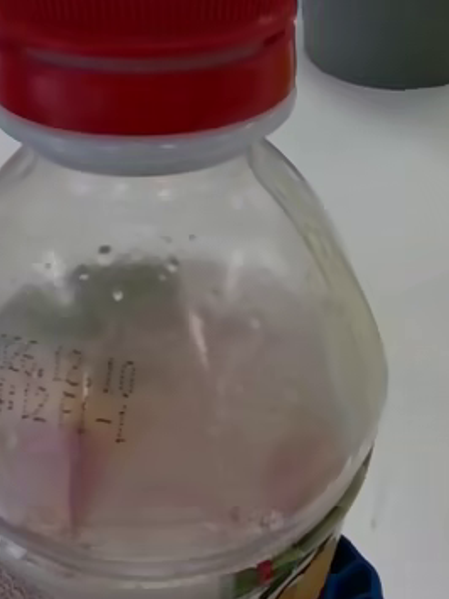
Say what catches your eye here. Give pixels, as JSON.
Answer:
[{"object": "bottle", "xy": [154, 378]}]

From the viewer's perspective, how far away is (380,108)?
1.608 feet

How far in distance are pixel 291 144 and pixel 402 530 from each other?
283 mm

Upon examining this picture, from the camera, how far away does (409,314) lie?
0.357 metres

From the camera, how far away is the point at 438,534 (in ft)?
0.894

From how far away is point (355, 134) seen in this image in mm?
473

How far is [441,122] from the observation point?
47.3 cm

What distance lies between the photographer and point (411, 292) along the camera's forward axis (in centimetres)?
36.8

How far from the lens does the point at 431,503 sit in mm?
282

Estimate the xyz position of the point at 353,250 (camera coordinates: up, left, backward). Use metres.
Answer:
(0.027, -0.073, -0.394)

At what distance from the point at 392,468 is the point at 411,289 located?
4.41 inches

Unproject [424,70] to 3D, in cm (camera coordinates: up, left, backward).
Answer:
(15.9, -13.8, -48.9)

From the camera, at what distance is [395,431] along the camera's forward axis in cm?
30.8

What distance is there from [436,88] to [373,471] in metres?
0.317
